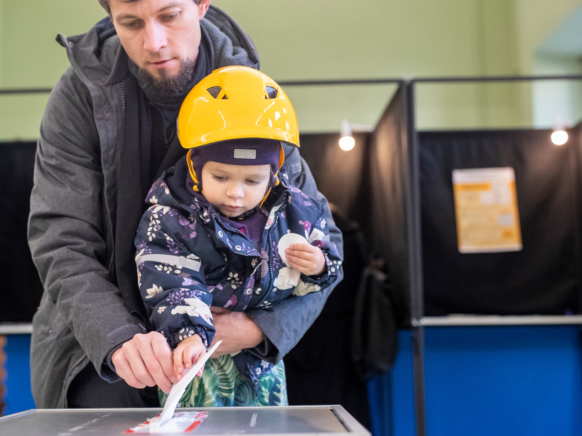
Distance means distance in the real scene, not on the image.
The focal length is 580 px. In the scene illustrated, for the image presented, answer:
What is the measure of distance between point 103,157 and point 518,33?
355 cm

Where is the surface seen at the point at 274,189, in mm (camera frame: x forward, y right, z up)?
(1037, -29, 50)

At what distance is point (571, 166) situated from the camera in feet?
10.7

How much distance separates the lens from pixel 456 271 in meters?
3.26

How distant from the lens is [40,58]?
5.56 feet

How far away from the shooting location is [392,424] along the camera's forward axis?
2.66 meters

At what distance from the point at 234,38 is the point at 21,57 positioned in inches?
39.3

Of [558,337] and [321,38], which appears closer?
[321,38]

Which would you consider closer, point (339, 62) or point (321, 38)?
point (321, 38)

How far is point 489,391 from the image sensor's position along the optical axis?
2903 millimetres

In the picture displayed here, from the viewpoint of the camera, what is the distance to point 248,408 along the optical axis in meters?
0.90

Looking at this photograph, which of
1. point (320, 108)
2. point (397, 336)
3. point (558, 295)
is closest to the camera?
point (397, 336)

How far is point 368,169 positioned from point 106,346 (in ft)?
7.63

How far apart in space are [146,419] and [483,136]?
291cm

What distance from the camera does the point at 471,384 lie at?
2.91 metres

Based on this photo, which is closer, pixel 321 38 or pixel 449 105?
pixel 321 38

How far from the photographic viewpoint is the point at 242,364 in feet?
3.40

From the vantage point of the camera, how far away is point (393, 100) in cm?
264

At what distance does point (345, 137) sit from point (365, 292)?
2.45ft

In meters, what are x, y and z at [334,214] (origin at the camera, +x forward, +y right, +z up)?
(2.70, 0.20, 0.02)

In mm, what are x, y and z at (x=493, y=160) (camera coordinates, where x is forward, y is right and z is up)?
(3314, 1133, 320)

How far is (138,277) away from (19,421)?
285 millimetres

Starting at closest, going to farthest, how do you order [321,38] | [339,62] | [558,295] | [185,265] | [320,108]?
1. [185,265]
2. [321,38]
3. [339,62]
4. [558,295]
5. [320,108]
